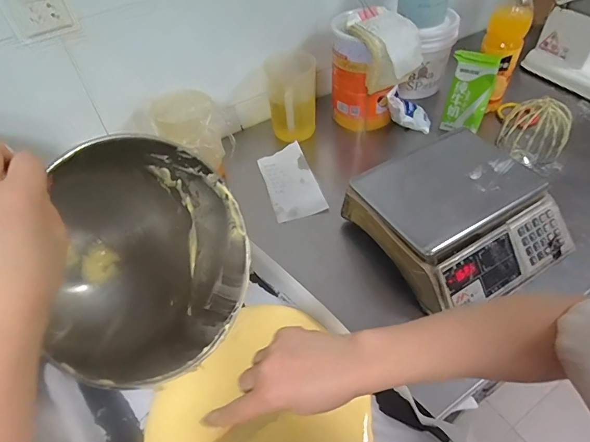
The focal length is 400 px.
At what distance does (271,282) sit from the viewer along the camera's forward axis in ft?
2.602

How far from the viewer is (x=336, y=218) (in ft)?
3.014

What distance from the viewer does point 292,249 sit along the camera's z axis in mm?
881

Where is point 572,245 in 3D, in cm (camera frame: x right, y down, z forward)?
(55.2, 4.9, 80.1)

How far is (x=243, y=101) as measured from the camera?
3.591 ft

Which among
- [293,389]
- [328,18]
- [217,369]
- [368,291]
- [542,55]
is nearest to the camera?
[293,389]

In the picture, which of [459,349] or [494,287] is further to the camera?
[494,287]

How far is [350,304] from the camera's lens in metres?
0.847

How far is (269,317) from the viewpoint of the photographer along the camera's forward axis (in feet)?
2.385

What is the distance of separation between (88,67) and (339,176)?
0.805m

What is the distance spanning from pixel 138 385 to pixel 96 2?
3.730 feet

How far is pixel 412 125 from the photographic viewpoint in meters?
1.077

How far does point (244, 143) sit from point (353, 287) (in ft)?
1.740

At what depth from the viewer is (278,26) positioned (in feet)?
3.781

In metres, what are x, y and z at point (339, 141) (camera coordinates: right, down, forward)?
(0.132, -0.236, 1.192)

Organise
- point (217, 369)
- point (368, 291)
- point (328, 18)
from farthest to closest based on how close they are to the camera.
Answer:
1. point (328, 18)
2. point (368, 291)
3. point (217, 369)

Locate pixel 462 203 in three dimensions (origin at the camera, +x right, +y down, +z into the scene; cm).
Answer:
(31.5, -3.4, 75.5)

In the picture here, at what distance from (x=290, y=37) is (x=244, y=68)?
0.181m

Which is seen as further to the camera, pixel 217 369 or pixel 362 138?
pixel 362 138

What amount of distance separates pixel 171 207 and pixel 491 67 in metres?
0.842

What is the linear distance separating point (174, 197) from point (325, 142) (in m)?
0.769

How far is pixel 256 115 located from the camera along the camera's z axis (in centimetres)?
112.2

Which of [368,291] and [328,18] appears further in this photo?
[328,18]
